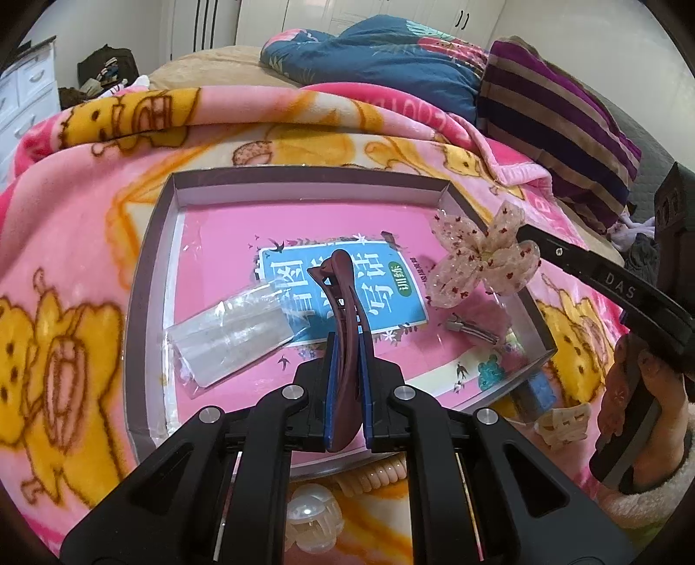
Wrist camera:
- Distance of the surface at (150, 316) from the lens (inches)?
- 5.3 inches
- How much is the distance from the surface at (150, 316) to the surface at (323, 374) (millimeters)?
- 124 millimeters
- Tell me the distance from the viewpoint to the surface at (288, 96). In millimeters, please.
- 292 millimeters
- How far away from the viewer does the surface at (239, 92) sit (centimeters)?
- 26.3 centimeters
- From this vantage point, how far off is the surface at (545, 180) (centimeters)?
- 46.6 centimeters
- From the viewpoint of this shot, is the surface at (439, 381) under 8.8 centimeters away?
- no
